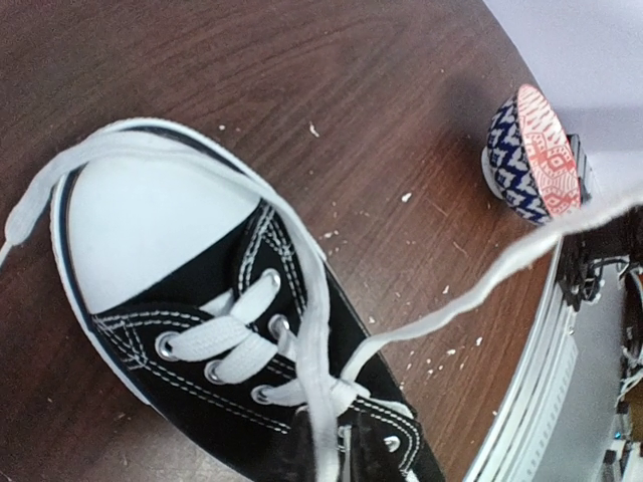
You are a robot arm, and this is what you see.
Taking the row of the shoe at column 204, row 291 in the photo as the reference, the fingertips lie below it.
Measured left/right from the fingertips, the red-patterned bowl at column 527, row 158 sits 12.3cm right.
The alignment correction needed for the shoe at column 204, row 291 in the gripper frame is 3.9cm left and 3.6cm up.
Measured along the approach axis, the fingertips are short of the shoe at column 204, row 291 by 1.9cm.
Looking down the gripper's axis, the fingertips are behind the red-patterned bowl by 13.0cm.
